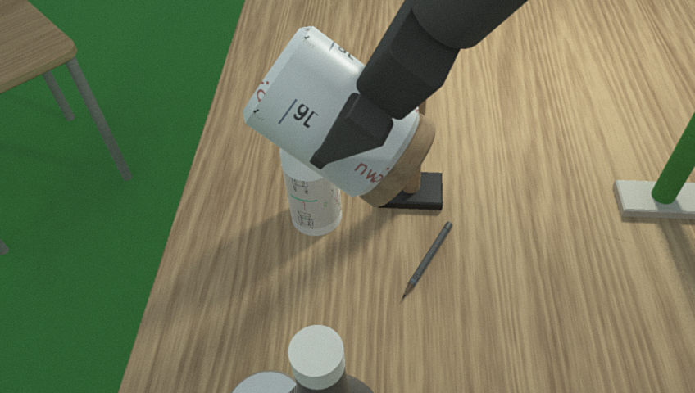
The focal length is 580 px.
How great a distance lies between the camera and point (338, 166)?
0.38 metres

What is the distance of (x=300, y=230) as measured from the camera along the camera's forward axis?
0.74 m

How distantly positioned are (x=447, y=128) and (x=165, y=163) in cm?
114.8

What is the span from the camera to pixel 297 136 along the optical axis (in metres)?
0.38

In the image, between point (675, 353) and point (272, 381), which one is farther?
point (675, 353)

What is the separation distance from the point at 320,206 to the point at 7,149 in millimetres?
1553

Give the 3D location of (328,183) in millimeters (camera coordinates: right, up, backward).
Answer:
(-22, 15, -675)

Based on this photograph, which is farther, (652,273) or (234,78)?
(234,78)

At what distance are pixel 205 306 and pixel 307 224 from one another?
0.16m

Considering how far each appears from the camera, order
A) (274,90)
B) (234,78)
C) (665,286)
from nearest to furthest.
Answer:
(274,90) < (665,286) < (234,78)

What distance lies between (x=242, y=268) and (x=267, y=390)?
0.585ft

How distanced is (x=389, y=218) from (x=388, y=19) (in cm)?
46.0

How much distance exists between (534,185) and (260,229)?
14.55 inches

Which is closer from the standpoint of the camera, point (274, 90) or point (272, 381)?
point (274, 90)

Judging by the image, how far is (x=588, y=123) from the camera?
851 mm

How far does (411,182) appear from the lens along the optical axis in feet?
2.44

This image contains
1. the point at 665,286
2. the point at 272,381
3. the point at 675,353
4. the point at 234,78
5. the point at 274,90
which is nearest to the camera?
the point at 274,90

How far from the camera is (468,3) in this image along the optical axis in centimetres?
26.0

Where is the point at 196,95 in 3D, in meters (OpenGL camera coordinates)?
(-0.514, 0.344, -1.970)

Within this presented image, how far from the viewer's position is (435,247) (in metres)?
0.71

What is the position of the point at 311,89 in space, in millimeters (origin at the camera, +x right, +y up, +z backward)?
(-22, 67, -362)

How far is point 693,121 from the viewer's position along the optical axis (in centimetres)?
63.9

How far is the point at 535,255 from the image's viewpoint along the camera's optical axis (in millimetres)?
705
